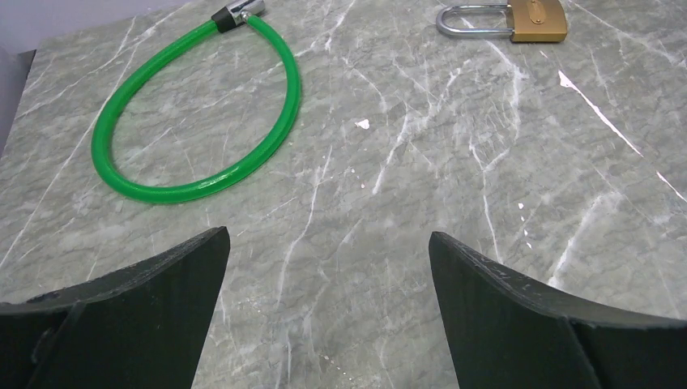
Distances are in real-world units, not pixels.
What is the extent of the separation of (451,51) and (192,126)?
9.91 inches

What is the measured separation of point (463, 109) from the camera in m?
0.29

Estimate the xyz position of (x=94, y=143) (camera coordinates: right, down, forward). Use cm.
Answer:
(-21.4, -4.6, 29.8)

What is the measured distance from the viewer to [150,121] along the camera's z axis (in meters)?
0.32

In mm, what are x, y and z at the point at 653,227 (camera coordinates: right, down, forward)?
(201, 20, 224)

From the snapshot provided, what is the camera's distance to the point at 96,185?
29.0cm

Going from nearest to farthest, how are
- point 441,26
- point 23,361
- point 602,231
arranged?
point 23,361 → point 602,231 → point 441,26

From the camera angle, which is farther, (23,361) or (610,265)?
(610,265)

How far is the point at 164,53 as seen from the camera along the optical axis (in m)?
0.36

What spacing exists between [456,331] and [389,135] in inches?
7.64

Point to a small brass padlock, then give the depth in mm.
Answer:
[535, 20], 320 mm

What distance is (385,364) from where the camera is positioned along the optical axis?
199mm

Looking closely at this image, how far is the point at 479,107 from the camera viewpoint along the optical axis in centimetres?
29.2

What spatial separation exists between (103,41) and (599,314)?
51.2 centimetres

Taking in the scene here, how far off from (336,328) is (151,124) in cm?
25.2

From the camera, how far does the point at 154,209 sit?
271 mm

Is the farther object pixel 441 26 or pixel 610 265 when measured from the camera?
pixel 441 26

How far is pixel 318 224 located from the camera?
25.0 cm
